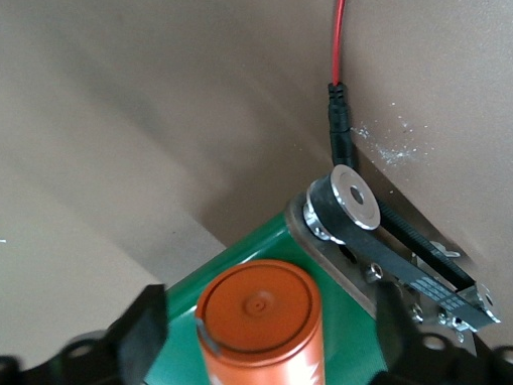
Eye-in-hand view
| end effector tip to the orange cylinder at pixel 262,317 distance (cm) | 1.4 |
